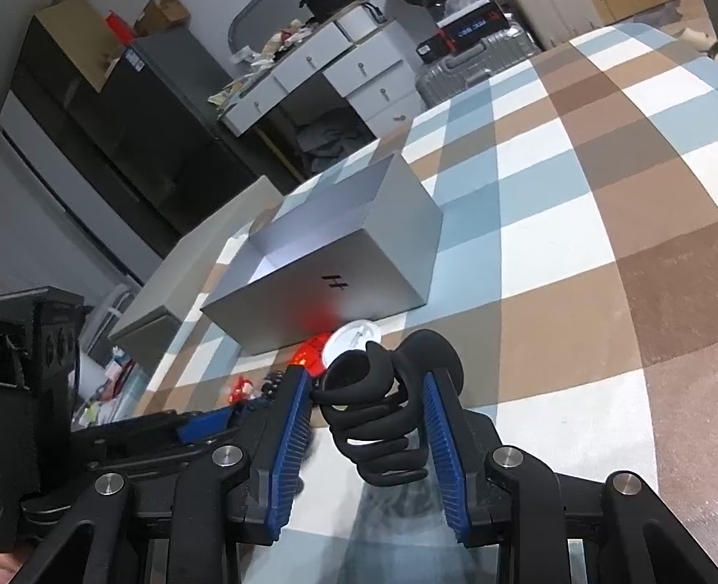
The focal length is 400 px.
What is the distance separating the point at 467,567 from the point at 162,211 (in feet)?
9.363

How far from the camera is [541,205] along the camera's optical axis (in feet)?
0.761

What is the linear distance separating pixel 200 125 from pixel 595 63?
6.637 ft

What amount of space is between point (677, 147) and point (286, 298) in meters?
0.275

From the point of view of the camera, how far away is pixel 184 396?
0.387 meters

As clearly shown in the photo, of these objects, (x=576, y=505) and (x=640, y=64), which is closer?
(x=576, y=505)

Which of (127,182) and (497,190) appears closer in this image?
(497,190)

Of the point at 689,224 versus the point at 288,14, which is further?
the point at 288,14

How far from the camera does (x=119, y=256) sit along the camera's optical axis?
2.961m

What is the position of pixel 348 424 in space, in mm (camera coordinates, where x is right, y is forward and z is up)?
(-3, 113, -38)

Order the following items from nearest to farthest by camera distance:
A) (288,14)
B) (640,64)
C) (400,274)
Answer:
(400,274)
(640,64)
(288,14)

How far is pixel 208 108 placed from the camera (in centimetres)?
193.1

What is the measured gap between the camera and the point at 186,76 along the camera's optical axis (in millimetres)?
1854

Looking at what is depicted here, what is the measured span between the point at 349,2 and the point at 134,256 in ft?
8.322

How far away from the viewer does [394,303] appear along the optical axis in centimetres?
25.0

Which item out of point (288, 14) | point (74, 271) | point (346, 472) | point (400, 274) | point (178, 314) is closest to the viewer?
point (346, 472)

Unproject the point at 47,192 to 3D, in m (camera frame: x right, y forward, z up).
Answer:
(-2.674, 2.623, 0.807)

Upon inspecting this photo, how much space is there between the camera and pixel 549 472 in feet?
0.232

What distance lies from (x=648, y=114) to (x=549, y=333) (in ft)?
0.627

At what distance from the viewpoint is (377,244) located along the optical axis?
0.220m

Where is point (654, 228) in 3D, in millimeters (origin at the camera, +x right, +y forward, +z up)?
(146, 159, 30)

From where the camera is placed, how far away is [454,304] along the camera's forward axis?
22.5 cm

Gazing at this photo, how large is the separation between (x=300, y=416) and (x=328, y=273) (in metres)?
0.153
